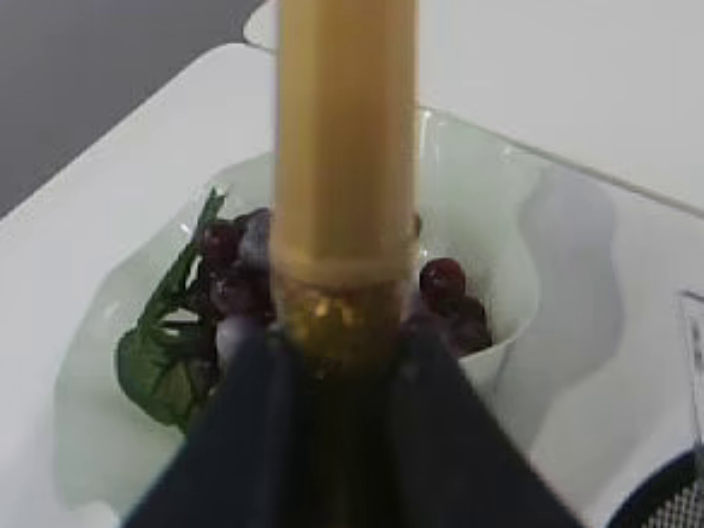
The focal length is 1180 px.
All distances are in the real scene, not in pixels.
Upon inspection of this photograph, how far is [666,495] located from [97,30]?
3.176 feet

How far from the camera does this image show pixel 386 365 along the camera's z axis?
11.0 cm

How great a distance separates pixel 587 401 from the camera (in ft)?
1.434

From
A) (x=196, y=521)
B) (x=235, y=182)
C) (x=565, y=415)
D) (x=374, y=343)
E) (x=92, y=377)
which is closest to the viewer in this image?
(x=196, y=521)

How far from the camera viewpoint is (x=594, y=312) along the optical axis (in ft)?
1.530

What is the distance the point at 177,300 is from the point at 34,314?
0.189 meters

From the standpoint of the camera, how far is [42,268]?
0.702 meters

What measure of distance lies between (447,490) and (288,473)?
15 mm

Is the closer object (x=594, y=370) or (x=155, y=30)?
(x=594, y=370)

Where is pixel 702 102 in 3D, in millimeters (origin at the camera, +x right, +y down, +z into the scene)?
(156, -72, 522)

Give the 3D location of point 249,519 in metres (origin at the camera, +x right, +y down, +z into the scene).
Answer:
(-0.007, 0.018, 0.086)

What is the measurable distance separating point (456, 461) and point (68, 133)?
111.5 cm

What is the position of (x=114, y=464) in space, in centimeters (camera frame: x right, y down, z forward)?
(-9.1, 7.6, 46.9)

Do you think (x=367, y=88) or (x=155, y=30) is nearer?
(x=367, y=88)

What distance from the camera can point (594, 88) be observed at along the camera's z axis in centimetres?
56.9

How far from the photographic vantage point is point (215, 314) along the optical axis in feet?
1.599

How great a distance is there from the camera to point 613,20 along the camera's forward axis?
603 mm

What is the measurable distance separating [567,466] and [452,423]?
1.101 feet

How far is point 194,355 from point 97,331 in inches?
1.94

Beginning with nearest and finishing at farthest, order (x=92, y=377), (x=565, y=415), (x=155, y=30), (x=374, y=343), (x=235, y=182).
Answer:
(x=374, y=343), (x=565, y=415), (x=92, y=377), (x=235, y=182), (x=155, y=30)

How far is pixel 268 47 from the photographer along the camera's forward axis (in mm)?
772

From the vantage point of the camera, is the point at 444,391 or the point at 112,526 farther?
the point at 112,526

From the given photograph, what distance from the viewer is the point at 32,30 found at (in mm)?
1110
